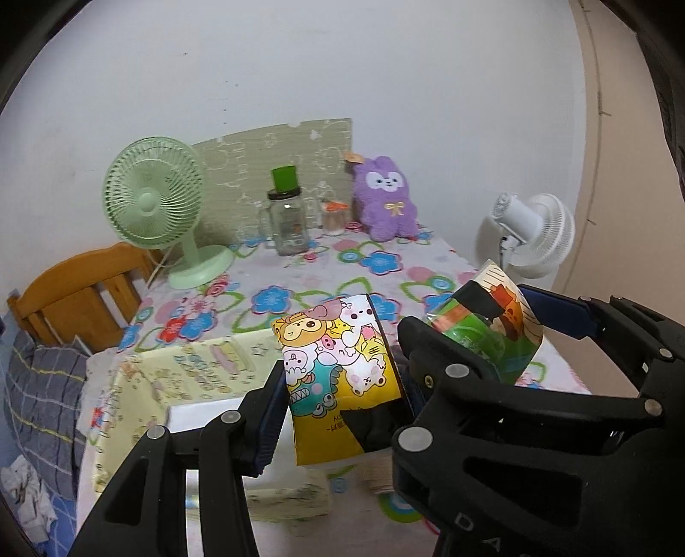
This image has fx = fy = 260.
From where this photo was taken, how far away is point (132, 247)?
0.519 m
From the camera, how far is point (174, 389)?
0.240 m
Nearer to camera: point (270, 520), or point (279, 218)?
point (270, 520)
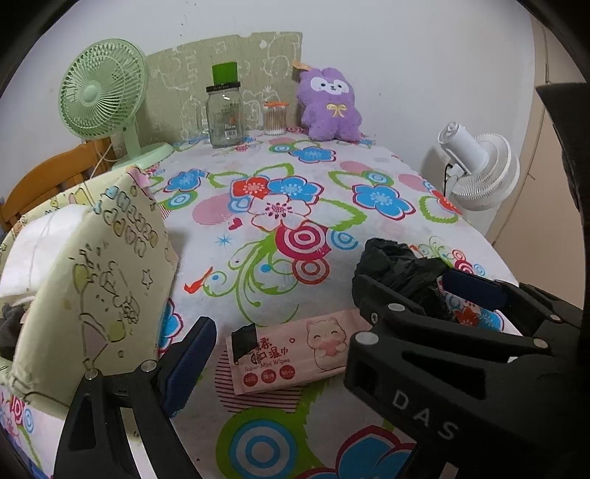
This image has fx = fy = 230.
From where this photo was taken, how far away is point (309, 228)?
0.220 m
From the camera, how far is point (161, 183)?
0.312 m
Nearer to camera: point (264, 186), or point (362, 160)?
point (264, 186)
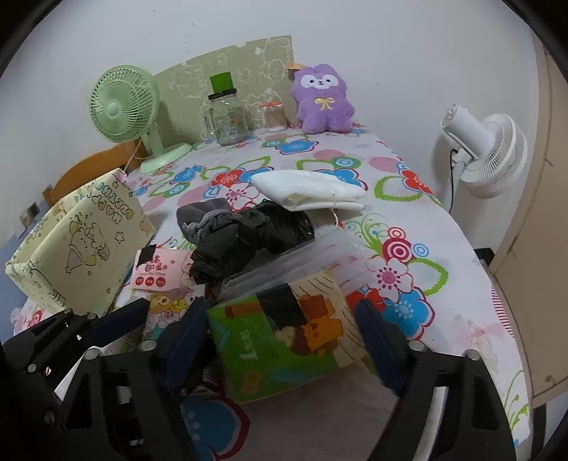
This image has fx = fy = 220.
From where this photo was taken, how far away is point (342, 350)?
0.098 m
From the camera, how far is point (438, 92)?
0.426 m
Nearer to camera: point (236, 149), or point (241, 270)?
point (241, 270)
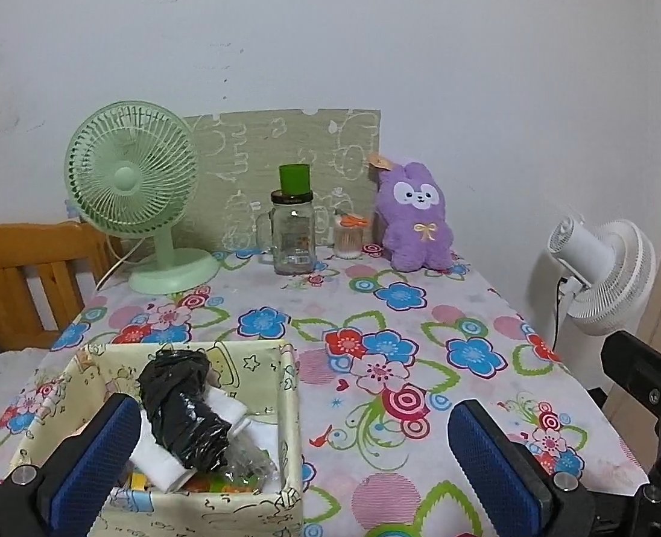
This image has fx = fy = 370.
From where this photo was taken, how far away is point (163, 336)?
0.470 m
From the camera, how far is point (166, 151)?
0.469 m
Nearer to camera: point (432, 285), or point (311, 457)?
point (311, 457)
